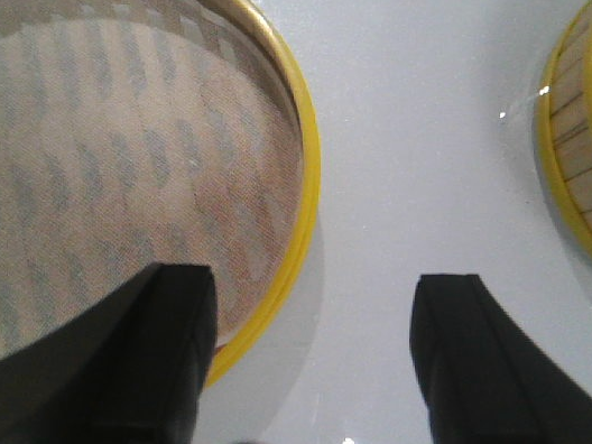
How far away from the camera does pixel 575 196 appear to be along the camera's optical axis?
0.895ft

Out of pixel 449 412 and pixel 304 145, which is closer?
pixel 449 412

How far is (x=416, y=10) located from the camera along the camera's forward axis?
313 mm

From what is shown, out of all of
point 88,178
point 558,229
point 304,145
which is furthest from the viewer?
point 558,229

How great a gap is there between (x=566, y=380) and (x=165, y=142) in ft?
0.731

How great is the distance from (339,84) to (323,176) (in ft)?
0.179

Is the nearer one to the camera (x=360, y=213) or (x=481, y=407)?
(x=481, y=407)

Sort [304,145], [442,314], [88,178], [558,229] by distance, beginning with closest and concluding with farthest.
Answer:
[442,314] → [304,145] → [88,178] → [558,229]

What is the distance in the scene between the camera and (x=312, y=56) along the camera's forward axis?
0.307 m

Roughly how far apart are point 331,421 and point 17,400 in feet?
0.729

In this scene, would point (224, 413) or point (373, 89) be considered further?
point (373, 89)

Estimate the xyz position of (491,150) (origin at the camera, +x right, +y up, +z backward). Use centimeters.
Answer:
(10.8, 3.9, -29.8)

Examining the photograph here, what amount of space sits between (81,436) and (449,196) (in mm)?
247

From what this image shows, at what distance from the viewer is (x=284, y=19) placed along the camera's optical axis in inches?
12.26

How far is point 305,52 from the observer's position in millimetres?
308

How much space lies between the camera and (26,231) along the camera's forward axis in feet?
0.854

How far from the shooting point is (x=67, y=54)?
0.907 ft

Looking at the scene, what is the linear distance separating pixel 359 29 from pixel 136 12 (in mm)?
122

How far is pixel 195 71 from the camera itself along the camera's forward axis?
0.275 meters

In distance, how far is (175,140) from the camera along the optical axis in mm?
269

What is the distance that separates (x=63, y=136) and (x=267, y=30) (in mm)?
112

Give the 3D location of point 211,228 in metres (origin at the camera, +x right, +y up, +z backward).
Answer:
(-0.040, -0.003, -0.263)

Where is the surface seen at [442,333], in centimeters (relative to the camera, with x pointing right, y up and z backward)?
(2.4, -1.9, -9.3)
